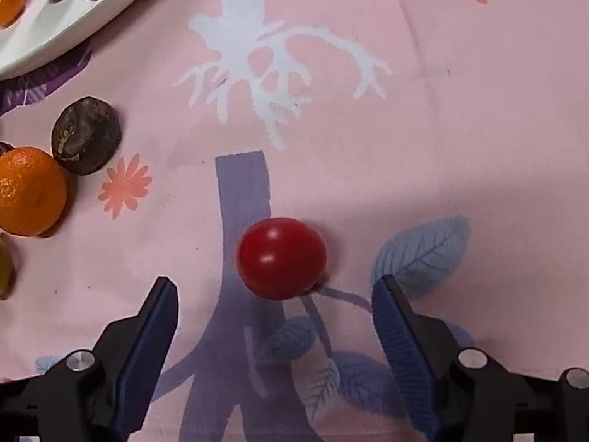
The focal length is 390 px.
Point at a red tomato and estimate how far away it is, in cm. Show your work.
Pixel: (281, 258)
Endpoints: (234, 262), (327, 256)
Span in pixels = sqrt((327 - 234)^2 + (262 - 256)^2) = 93 px
Actual span: about 3.4 cm
Depth = focal length * actual span / span in pixels = 390 * 3.4 / 93 = 14.3 cm
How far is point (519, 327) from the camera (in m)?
0.123
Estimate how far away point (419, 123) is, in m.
0.160
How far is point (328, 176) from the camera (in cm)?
16.5
